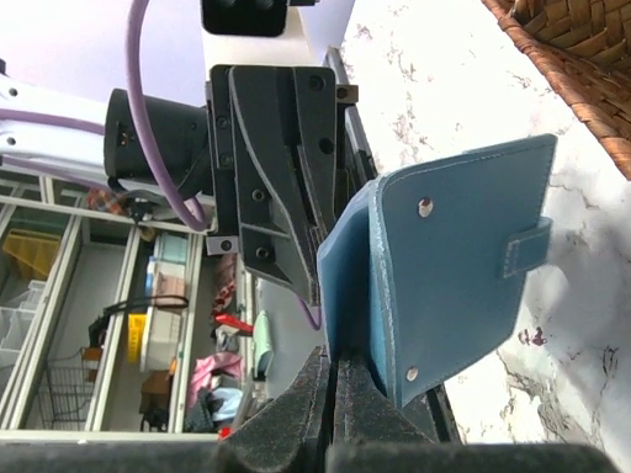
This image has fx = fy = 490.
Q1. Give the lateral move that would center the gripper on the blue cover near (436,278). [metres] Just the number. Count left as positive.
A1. -0.031

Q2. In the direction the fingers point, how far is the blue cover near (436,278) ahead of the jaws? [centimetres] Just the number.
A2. 2.5

